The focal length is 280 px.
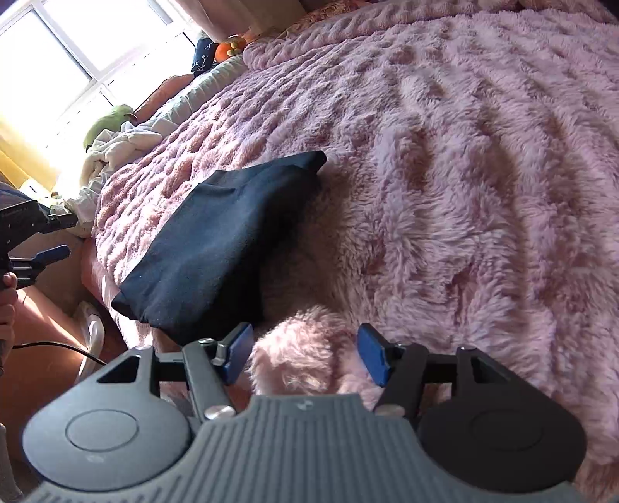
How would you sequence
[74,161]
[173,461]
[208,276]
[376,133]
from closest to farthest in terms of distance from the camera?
[173,461], [208,276], [376,133], [74,161]

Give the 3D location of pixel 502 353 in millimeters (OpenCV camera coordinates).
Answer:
(106, 50, 123)

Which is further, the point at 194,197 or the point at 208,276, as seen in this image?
the point at 194,197

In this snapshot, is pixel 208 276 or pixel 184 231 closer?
pixel 208 276

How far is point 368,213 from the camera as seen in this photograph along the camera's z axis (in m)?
0.22

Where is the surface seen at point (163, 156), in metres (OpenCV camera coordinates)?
(-0.487, -0.356, 0.861)

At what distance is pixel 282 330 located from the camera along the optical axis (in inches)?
7.67

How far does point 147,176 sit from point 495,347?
3.150 ft

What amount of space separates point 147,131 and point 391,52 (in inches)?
42.78

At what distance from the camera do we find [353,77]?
431 mm

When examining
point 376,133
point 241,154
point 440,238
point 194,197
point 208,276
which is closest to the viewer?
point 440,238

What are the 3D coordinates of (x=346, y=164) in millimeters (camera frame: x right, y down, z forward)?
(41, -98, 284)

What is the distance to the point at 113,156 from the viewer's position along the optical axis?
0.98 m

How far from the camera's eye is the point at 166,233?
351 millimetres

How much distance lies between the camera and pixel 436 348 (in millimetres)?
144

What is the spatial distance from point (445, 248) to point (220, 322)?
6.86 inches

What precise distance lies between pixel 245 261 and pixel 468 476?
0.701 ft

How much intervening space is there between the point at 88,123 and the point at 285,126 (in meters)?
1.90

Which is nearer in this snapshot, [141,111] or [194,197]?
[194,197]

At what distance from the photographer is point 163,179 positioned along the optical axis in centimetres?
67.3

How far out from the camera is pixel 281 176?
10.68 inches

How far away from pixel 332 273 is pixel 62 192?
1.66 meters

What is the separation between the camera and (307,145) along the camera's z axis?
0.35 metres
